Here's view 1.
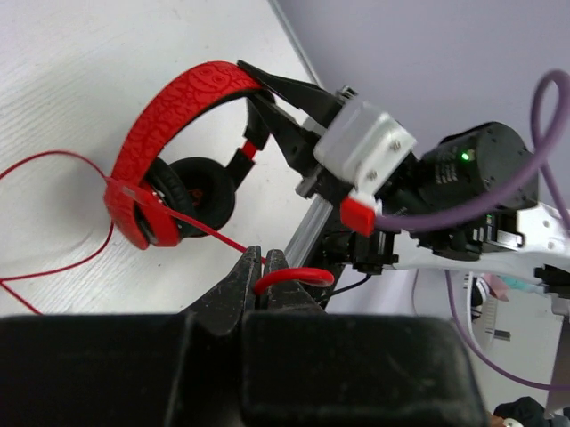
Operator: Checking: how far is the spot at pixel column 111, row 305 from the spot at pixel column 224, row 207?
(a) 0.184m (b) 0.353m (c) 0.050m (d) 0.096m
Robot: a
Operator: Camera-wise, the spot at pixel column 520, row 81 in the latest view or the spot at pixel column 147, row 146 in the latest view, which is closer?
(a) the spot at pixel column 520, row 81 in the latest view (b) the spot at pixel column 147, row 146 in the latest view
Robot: b
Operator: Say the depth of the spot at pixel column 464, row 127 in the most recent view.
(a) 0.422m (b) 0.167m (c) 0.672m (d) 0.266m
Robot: c
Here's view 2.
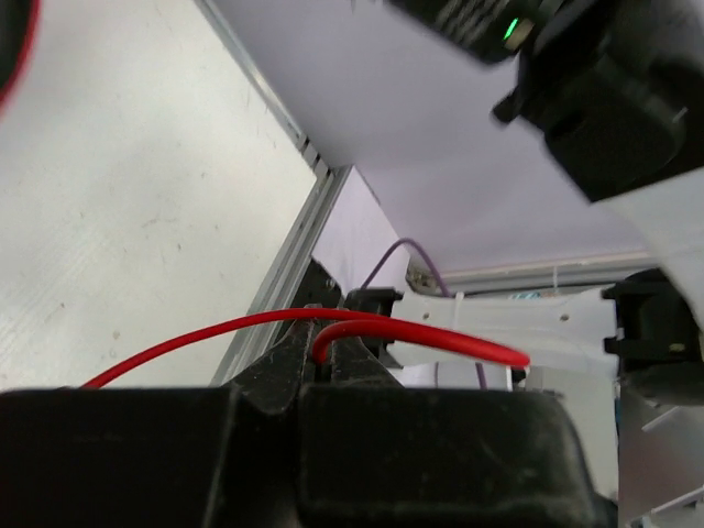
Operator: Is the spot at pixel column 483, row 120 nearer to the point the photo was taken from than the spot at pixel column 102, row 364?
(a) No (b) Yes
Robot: a
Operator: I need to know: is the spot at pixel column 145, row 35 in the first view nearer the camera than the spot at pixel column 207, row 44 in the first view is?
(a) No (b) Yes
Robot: b
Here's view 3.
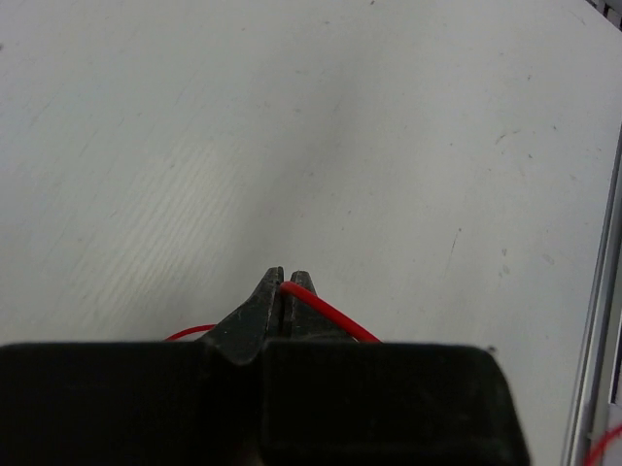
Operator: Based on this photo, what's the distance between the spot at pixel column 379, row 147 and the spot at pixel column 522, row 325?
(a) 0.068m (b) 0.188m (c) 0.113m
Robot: b
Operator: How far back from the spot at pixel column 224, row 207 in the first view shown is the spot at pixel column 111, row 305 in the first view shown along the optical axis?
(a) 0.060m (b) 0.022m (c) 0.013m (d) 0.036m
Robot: a
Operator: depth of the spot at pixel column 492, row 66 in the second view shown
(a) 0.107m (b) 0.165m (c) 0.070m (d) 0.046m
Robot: b
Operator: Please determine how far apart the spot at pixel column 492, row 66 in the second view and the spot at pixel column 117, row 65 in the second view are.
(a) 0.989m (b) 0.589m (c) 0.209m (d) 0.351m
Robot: d
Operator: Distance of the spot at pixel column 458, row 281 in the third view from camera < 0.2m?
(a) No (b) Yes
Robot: a
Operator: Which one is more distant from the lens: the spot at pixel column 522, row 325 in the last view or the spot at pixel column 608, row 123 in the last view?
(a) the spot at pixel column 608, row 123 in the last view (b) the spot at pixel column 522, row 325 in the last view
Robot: a
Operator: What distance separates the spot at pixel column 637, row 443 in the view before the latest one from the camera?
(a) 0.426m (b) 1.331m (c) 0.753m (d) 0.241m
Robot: c
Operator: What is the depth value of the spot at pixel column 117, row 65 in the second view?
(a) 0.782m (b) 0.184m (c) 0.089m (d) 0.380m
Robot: d
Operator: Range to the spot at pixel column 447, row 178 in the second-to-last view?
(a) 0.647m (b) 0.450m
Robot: a
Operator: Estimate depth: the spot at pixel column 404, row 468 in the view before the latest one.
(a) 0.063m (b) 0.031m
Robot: b
